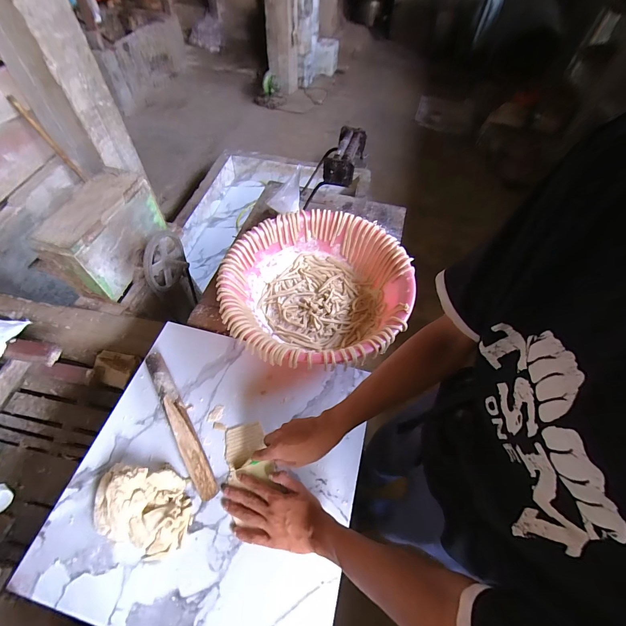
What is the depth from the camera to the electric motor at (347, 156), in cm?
74.7
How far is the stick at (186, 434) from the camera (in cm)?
58.7
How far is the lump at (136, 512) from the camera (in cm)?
50.6
